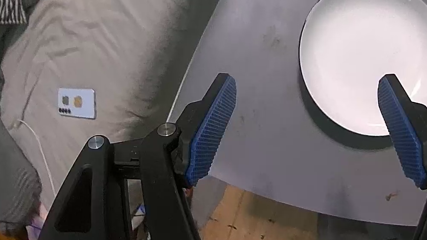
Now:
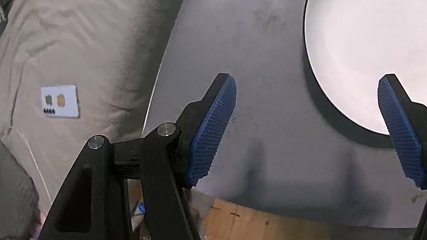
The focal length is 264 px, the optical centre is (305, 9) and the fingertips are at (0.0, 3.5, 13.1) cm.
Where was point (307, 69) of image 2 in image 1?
[302, 83]
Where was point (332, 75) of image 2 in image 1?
[323, 88]
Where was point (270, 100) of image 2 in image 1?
[272, 107]
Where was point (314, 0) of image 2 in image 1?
[309, 28]
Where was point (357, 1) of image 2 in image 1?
[344, 30]
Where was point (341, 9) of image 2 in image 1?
[331, 35]
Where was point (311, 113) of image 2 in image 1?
[305, 119]
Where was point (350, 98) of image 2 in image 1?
[339, 107]
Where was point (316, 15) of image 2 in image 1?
[310, 40]
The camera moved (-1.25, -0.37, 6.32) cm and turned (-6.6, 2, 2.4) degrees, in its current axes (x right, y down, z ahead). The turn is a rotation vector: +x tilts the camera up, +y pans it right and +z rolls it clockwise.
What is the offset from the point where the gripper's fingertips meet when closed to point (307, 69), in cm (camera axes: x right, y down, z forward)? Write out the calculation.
Match in image 1: (302, 83)
Lens distortion: too large to triangulate
Estimated depth ≈ 21.5 cm
Right of the camera = (x - centre x) · depth / focal length = (307 - 305) · 21.5 / 264 = 0.2 cm
Down from the camera = (y - centre y) · depth / focal length = (69 - 9) · 21.5 / 264 = 4.9 cm
From the fingertips = (right, down, depth) - fingertips = (0.2, 4.9, 21.5) - (0.0, 3.5, 13.1) = (0.2, 1.4, 8.4) cm
Between the fingers? no
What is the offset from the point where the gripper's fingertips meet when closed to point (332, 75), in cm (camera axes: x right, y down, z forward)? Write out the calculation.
Match in image 1: (323, 88)
Lens distortion: too large to triangulate
Estimated depth ≈ 20.4 cm
Right of the camera = (x - centre x) · depth / focal length = (332 - 305) · 20.4 / 264 = 2.1 cm
Down from the camera = (y - centre y) · depth / focal length = (75 - 9) · 20.4 / 264 = 5.1 cm
From the fingertips = (right, down, depth) - fingertips = (2.1, 5.1, 20.4) - (0.0, 3.5, 13.1) = (2.1, 1.6, 7.3) cm
Between the fingers? no
